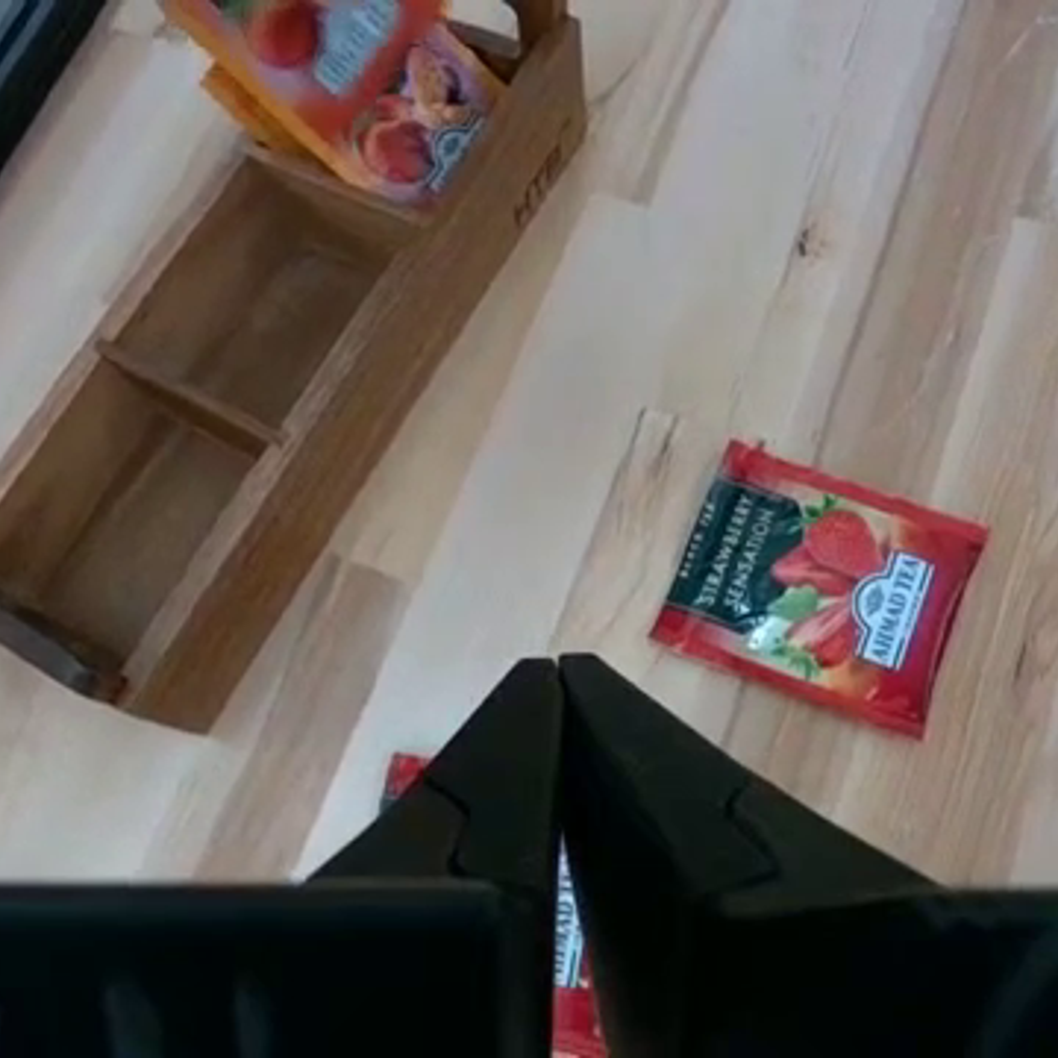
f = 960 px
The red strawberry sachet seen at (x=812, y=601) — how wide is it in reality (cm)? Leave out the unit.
7.4
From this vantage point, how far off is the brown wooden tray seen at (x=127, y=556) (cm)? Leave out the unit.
30.5
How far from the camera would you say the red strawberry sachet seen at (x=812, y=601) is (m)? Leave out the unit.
0.266
